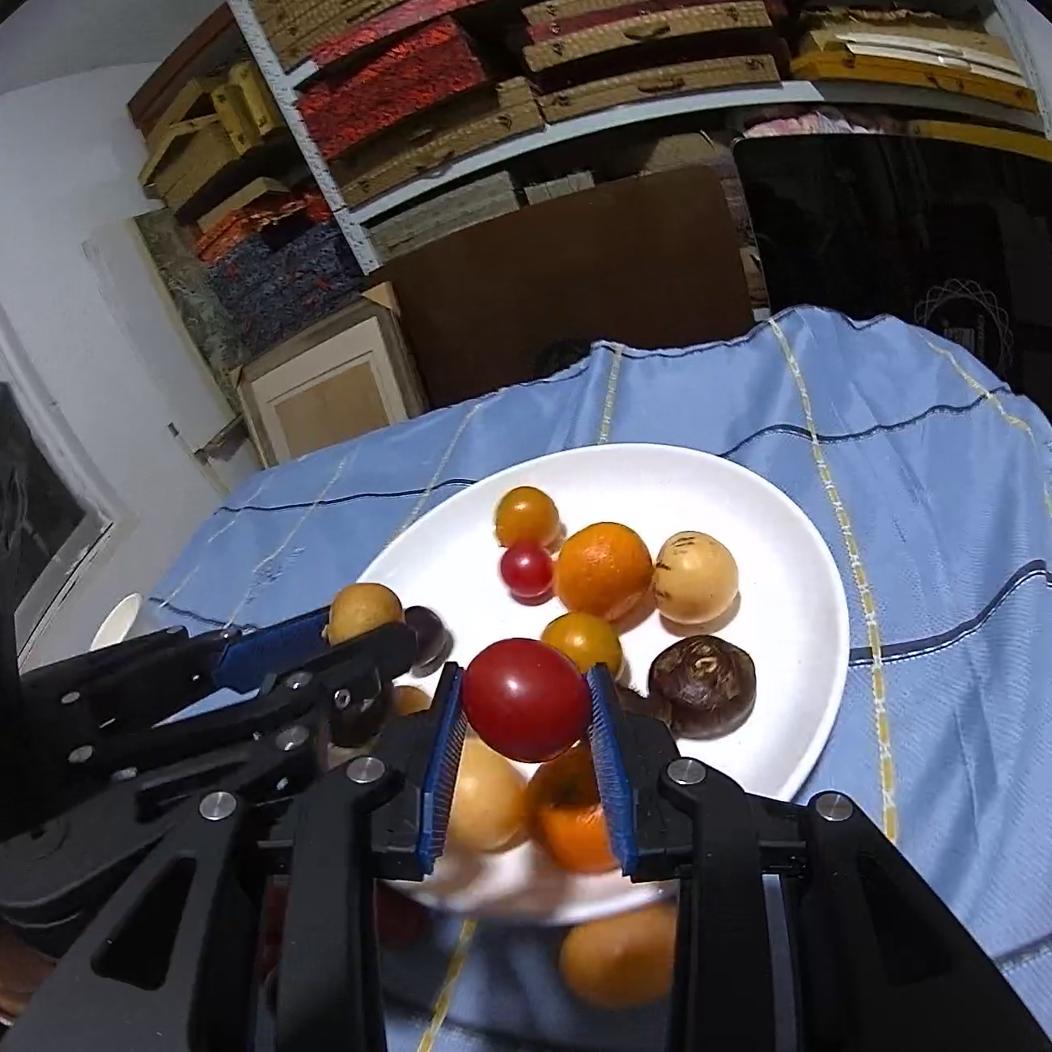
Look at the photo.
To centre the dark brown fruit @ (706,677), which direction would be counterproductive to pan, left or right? Left.
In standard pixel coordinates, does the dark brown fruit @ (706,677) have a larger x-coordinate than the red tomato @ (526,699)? Yes.
